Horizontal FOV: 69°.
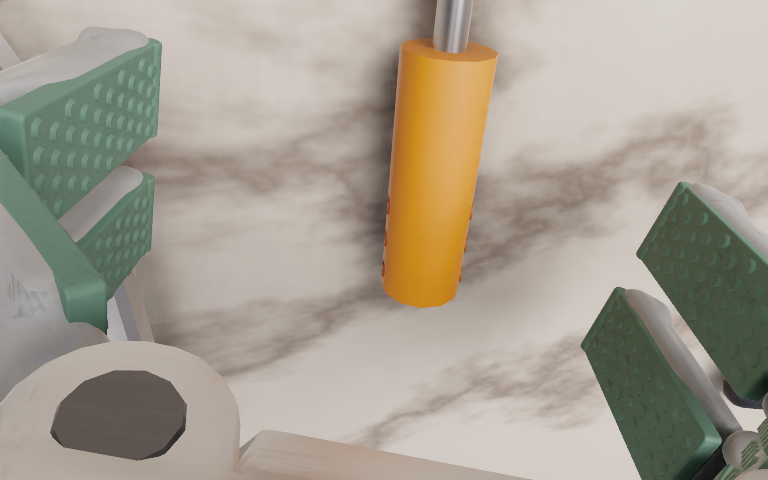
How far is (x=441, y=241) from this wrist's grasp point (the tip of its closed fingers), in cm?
1.5

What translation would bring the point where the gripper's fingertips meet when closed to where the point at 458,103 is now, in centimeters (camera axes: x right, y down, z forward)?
(1.2, -2.4, -0.9)

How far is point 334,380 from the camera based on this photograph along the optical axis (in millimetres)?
195

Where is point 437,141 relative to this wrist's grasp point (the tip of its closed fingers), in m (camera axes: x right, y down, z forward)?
(0.008, -0.016, -0.004)

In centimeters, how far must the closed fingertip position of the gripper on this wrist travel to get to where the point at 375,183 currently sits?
2.8

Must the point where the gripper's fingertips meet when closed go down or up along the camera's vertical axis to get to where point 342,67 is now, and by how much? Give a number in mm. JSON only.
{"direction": "up", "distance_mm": 37}

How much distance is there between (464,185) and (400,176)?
0.015 meters

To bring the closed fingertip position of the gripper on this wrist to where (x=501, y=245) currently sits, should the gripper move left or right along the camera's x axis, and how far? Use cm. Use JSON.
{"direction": "right", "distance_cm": 3.0}

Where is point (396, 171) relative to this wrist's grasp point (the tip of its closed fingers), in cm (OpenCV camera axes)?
(-0.1, -1.1, 0.5)

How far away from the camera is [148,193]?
0.124 m

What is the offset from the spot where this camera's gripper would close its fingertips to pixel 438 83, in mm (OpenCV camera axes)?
(7, -27, -11)

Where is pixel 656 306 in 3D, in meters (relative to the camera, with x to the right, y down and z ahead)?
(0.065, 0.016, 0.132)

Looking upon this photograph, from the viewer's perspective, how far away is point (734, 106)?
14.1 cm

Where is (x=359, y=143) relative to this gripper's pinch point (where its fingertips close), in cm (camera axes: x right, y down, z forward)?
(-1.1, -2.0, 1.9)

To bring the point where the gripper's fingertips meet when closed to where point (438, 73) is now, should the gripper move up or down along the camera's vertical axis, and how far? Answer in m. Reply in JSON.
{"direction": "up", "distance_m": 0.029}

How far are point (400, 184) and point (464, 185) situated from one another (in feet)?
0.050

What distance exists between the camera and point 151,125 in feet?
0.374

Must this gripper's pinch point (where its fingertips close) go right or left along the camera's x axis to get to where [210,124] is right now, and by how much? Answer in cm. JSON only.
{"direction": "left", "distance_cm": 5.0}

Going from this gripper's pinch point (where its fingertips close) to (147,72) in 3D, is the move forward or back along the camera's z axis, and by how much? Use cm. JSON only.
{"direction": "back", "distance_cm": 2.2}

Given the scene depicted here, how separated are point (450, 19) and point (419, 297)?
6.9 centimetres
